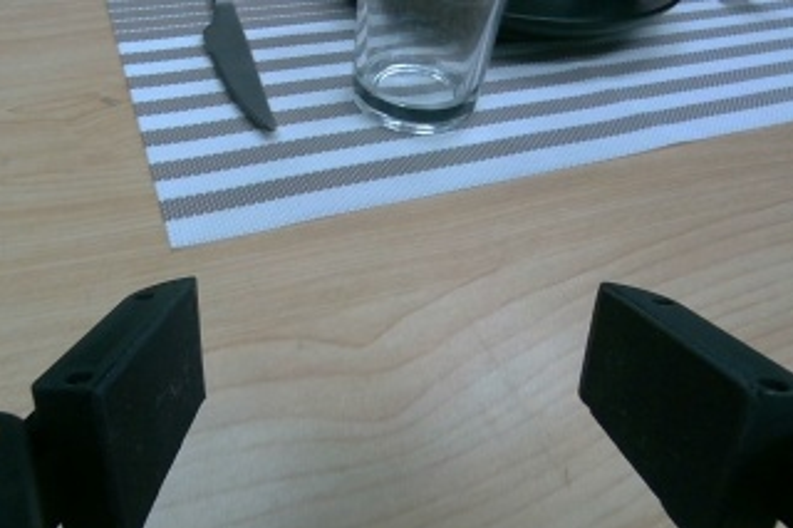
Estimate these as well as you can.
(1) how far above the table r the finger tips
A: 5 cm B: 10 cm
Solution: A: 5 cm
